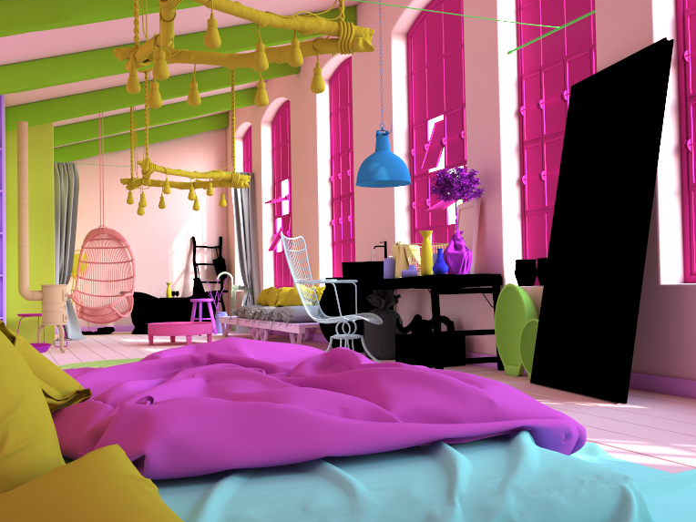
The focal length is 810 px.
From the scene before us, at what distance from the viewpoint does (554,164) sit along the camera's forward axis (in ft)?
21.8

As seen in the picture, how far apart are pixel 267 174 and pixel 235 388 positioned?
1102 cm

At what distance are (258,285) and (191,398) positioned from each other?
11.3m

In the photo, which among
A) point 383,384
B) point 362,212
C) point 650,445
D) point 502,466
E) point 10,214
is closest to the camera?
point 502,466

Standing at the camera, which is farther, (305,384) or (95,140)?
(95,140)

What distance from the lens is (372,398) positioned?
8.16ft

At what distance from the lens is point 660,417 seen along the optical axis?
4.33 metres

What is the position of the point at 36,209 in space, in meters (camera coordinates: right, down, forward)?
(-4.31, -0.72, 11.05)

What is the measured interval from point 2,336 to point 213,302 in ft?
39.7

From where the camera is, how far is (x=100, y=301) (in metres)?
14.5

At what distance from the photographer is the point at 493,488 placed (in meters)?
2.07

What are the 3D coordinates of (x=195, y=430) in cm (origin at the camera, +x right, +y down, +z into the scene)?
(-38, 43, 202)

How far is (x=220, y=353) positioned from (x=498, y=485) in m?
1.41

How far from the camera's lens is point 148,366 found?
3.03 meters

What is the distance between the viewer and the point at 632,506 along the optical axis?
2.14 meters

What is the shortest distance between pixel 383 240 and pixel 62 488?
7.65m

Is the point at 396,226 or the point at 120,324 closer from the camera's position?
the point at 396,226

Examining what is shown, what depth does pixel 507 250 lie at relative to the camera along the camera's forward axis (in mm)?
6965

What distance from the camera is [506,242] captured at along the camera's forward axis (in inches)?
274

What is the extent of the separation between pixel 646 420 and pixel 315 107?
302 inches

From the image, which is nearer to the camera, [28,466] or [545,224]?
[28,466]

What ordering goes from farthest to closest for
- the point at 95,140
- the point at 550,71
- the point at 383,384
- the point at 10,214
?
the point at 95,140 → the point at 10,214 → the point at 550,71 → the point at 383,384

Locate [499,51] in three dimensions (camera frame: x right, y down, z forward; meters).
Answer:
(1.30, -1.80, 7.01)
